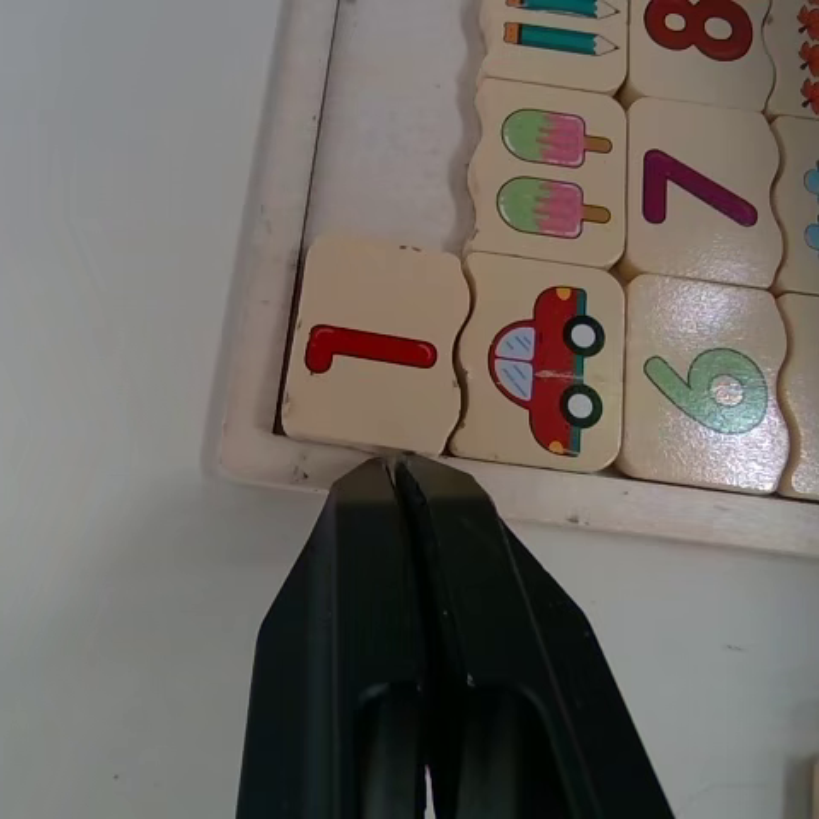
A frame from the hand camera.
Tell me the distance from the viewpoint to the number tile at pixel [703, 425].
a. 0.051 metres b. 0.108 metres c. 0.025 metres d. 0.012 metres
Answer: b
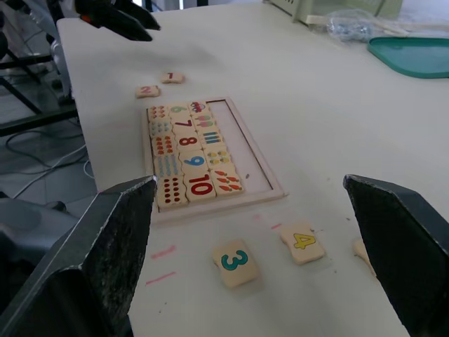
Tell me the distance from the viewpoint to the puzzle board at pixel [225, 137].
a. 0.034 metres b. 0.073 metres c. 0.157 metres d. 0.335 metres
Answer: d
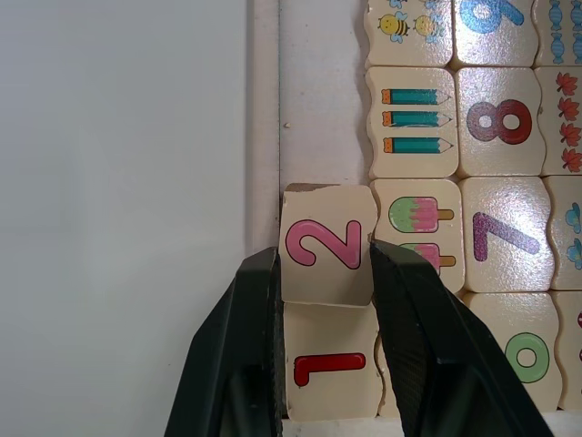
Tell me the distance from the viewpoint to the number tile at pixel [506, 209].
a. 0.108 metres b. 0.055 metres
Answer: a
